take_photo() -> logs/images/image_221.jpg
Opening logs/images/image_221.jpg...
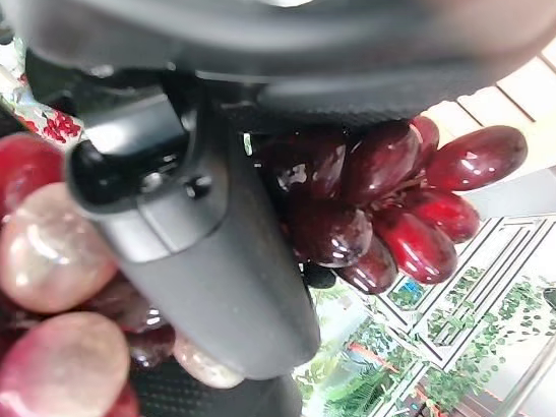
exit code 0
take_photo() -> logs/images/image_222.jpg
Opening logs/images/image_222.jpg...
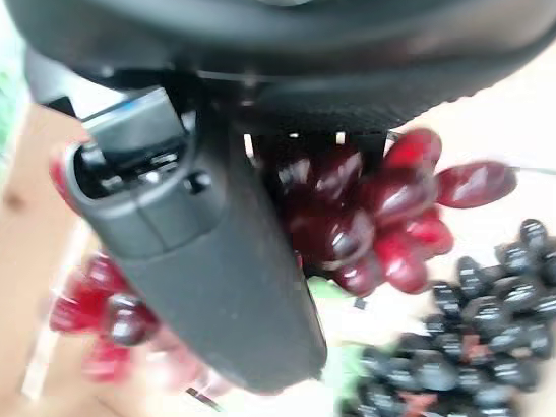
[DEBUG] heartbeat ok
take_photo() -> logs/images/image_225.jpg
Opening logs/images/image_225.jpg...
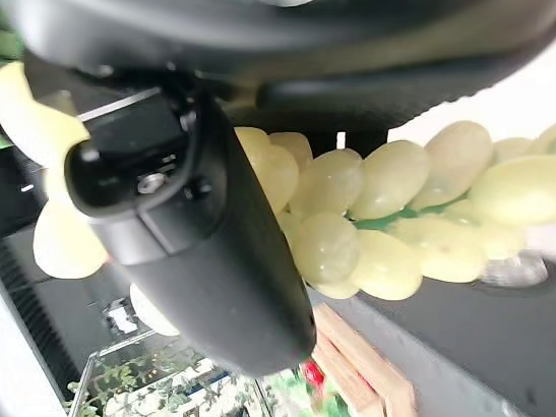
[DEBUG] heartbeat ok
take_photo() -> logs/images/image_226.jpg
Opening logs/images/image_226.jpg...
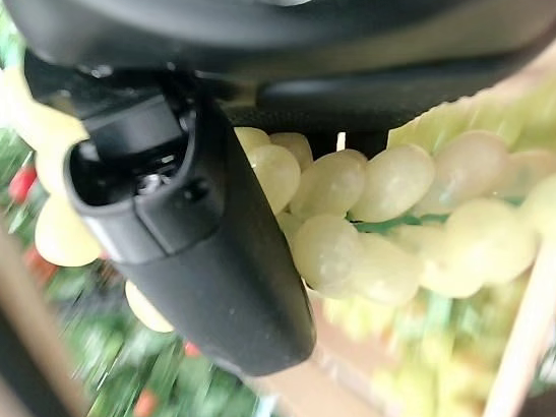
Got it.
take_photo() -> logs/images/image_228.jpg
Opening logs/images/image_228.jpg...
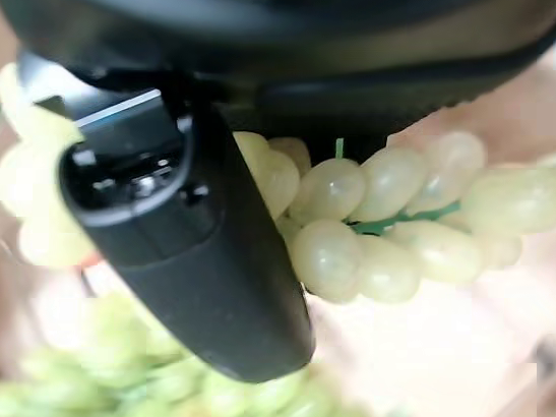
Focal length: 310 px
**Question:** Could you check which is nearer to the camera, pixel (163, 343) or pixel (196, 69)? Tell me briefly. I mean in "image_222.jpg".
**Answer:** Going with pixel (196, 69).

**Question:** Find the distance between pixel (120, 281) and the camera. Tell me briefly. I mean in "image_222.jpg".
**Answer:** The camera is 11.1 centimetres from pixel (120, 281).

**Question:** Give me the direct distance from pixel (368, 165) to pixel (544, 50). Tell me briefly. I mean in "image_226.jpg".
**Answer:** Around 4.9 centimetres, point to point.

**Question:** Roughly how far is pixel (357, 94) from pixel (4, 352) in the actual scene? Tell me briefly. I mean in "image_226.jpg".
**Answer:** Close to 18.7 centimetres.

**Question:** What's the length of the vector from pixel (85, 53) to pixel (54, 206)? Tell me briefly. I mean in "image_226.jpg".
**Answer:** It comes to 4.9 centimetres.

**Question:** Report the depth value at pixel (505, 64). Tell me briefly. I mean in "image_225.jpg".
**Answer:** The camera is 5.9 centimetres from pixel (505, 64).

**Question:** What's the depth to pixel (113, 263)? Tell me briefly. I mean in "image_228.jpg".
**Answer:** The depth is 5.2 centimetres.

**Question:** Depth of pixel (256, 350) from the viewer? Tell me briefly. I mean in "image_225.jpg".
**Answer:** 7.8 centimetres.

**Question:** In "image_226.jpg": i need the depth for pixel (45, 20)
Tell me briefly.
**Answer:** It's about 4.0 centimetres away.

